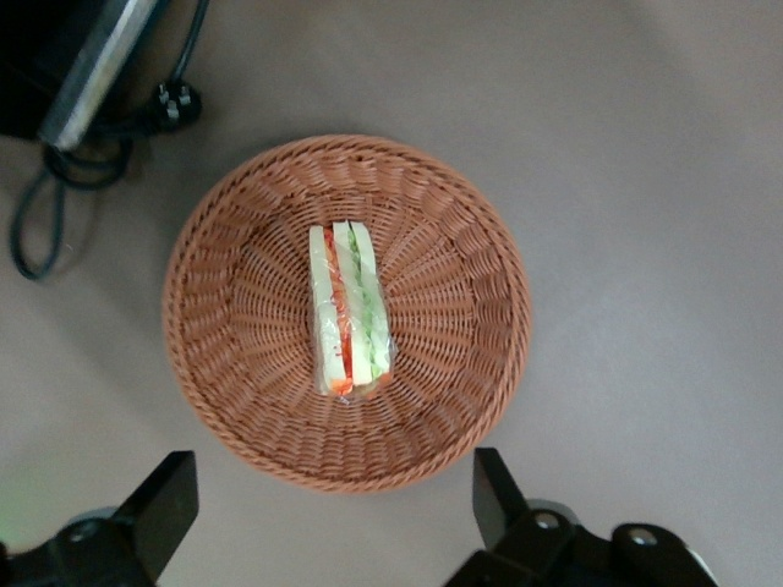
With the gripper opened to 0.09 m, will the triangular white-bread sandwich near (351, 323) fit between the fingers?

Yep.

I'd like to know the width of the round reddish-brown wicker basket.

0.289 m.

